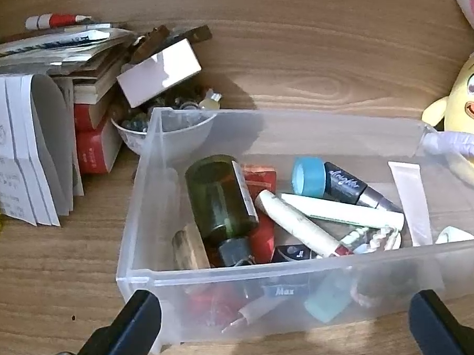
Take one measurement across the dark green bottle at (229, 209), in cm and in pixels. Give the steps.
Physical span ≈ 3.9 cm
Edges: (195, 221), (253, 202)
Span in pixels = √((253 - 195)² + (221 - 202)²) = 61 px
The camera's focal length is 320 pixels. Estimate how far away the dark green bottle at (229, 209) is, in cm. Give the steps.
Distance from the camera = focal length × physical span / span in pixels = 320 × 3.9 / 61 = 20.5 cm
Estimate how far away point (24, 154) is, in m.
0.174
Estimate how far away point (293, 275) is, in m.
0.142
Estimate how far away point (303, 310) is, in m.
0.173
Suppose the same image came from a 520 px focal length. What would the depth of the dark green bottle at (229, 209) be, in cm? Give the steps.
Distance from the camera = focal length × physical span / span in pixels = 520 × 3.9 / 61 = 33.2 cm
